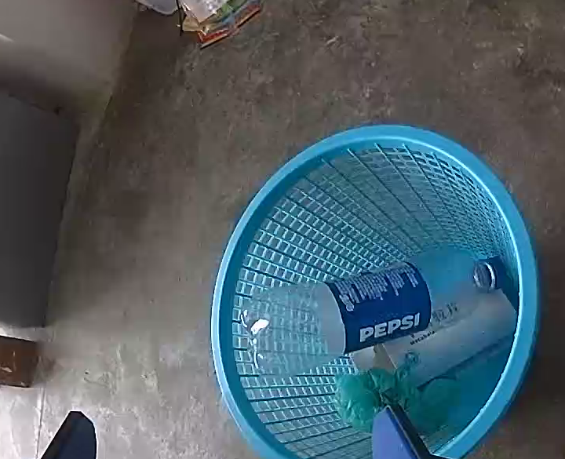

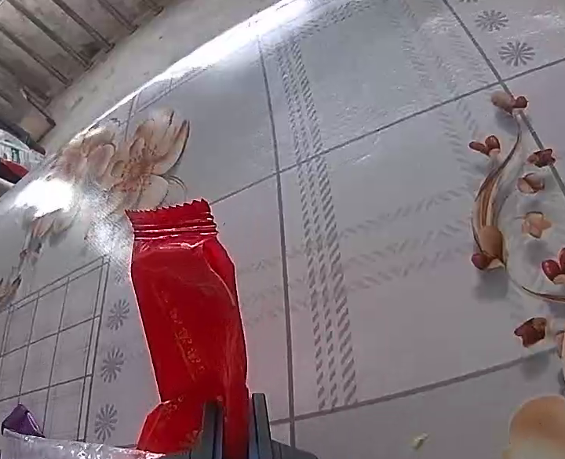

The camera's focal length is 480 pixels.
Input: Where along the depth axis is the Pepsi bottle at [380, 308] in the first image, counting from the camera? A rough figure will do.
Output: 367 mm
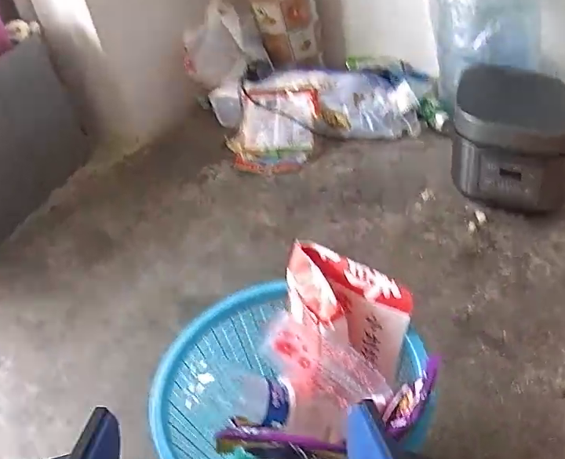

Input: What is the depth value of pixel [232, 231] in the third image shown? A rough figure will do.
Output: 935 mm
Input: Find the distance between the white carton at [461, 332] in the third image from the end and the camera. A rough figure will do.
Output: 397 mm
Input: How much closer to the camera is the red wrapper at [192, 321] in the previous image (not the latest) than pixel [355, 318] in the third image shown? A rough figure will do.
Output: 321 mm
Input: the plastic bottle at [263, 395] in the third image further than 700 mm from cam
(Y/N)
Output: N
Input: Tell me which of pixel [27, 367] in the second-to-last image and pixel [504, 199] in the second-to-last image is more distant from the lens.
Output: pixel [27, 367] in the second-to-last image
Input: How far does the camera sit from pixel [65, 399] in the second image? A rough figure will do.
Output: 190 mm
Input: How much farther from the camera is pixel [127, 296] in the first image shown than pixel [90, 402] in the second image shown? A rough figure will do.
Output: 649 mm
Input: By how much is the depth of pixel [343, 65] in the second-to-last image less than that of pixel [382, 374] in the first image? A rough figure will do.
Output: 172 mm
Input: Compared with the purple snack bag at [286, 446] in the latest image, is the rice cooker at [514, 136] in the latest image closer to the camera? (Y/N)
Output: N
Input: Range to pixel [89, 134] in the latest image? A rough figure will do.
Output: 1363 mm
